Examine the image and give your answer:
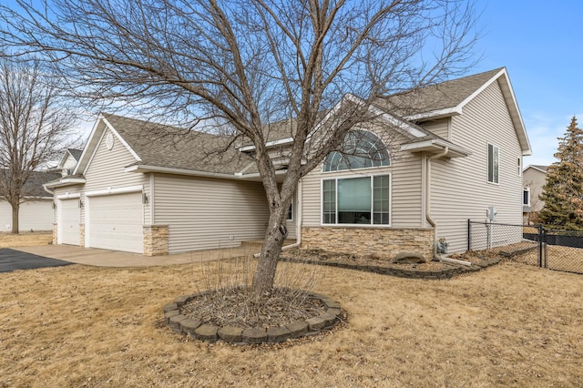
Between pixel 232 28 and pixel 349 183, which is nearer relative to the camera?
pixel 232 28

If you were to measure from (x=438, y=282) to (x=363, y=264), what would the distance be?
196cm

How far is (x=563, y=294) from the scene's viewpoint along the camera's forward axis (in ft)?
21.0

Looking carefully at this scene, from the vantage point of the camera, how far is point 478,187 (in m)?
11.3

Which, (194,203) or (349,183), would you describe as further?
(194,203)

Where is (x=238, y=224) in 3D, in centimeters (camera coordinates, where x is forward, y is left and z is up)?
(1410, 233, -134)

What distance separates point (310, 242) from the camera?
441 inches

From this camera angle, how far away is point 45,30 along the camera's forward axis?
3689 millimetres

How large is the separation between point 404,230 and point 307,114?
5539 mm

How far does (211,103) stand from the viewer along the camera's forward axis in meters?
5.04

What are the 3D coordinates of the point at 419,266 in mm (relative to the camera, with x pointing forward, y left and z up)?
(8141, -3235, -1830)

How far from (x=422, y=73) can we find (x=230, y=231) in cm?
1036

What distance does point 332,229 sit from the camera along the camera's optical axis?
35.1 feet

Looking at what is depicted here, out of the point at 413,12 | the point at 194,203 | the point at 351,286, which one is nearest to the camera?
the point at 413,12

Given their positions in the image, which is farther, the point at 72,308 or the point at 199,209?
the point at 199,209

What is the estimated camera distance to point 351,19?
5.42 meters

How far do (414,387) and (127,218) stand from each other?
12.0 meters

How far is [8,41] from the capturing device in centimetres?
361

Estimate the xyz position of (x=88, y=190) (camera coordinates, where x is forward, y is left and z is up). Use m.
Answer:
(14.25, 8.97, 0.14)

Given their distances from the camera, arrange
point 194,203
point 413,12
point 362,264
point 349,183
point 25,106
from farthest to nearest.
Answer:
point 25,106
point 194,203
point 349,183
point 362,264
point 413,12

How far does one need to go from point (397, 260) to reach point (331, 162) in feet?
12.7

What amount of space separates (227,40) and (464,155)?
310 inches

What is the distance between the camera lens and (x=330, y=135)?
17.7ft
